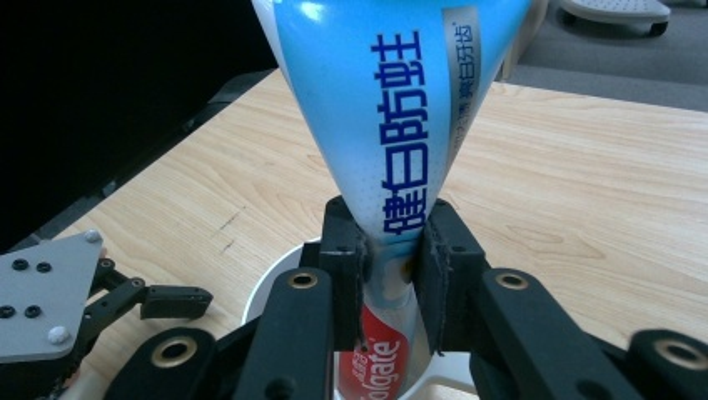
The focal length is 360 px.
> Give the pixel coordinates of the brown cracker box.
no brown cracker box in view
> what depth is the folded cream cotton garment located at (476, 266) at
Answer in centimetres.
no folded cream cotton garment in this image
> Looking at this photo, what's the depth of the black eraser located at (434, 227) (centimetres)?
not in the image
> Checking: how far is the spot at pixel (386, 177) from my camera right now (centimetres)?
7.3
